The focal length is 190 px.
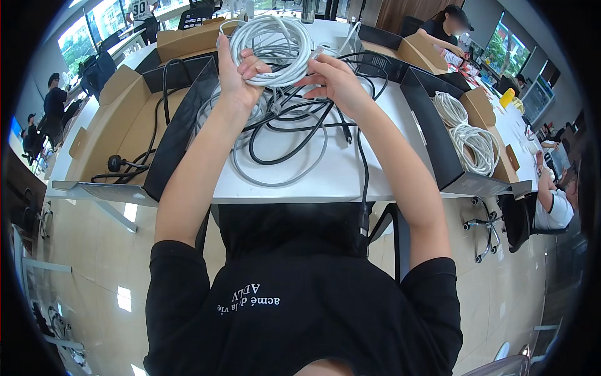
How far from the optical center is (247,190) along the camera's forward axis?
11.01 inches

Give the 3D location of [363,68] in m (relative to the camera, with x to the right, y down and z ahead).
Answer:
(0.177, -0.346, 0.440)

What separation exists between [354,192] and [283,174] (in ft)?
0.374

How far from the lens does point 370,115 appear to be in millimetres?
245

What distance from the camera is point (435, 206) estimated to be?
0.237m

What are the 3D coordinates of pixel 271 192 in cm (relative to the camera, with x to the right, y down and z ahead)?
(-4.2, 0.1, 28.3)

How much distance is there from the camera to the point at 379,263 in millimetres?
980

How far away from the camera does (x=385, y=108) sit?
39.4 centimetres

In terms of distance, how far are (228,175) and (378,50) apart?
0.745 metres

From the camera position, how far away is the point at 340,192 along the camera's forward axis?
0.294m

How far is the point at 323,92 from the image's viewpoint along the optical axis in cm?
28.8

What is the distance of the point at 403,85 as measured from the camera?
44.2 cm

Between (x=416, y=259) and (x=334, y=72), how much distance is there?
0.301m

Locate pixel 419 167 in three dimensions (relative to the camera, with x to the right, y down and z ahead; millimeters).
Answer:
(175, -35, 240)

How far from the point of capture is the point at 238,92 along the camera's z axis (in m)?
0.225
